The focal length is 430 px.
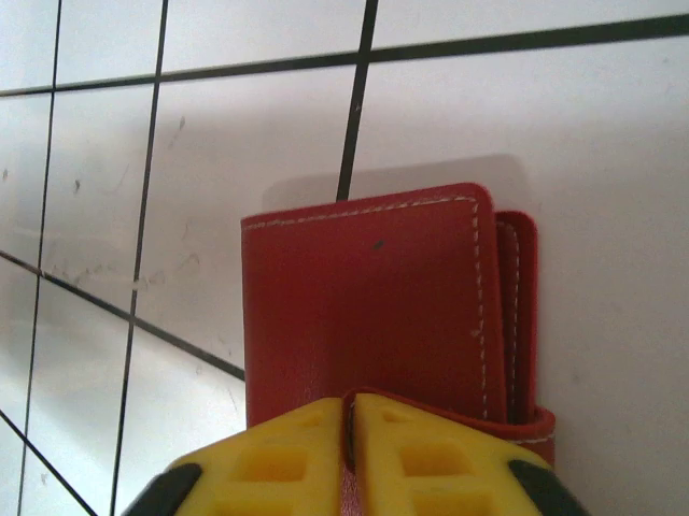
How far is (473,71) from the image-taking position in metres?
0.10

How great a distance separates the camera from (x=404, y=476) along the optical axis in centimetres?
6.0

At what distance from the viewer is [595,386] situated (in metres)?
0.08

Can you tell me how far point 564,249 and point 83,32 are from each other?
0.777ft

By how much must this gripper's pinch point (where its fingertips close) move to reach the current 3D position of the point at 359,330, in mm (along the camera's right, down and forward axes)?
(1, -19, 5)

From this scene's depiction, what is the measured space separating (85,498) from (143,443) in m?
0.07

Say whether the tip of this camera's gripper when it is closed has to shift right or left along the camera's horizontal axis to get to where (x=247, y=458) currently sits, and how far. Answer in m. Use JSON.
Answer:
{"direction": "left", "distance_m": 0.017}

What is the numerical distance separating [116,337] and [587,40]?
0.20 m

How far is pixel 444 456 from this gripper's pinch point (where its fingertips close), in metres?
0.03

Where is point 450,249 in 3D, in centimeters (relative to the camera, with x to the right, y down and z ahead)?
(2.2, -0.3, 8.7)

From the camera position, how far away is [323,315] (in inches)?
4.08

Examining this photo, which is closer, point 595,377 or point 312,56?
point 595,377

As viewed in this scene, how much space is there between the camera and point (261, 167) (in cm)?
13.6

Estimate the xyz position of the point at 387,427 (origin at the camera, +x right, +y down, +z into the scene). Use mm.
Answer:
(8, 29, 74)

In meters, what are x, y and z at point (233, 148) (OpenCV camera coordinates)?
(-0.038, -0.038, 0.144)

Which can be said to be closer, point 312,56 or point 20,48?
point 312,56

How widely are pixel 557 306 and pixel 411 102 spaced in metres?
0.06

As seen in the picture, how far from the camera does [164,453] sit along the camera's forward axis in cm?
16.7

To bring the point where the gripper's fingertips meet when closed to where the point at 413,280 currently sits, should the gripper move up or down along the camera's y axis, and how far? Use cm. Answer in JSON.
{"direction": "up", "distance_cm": 3.1}

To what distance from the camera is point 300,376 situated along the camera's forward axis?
10.8 cm

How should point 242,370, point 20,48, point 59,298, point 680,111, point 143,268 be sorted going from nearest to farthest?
point 680,111
point 242,370
point 143,268
point 59,298
point 20,48

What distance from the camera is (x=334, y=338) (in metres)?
0.10

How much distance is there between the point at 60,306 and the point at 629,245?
0.25m

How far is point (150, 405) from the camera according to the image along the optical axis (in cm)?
17.3

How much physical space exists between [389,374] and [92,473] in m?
0.18

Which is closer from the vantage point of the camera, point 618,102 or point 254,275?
point 618,102

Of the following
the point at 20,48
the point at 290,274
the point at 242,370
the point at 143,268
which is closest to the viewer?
the point at 290,274
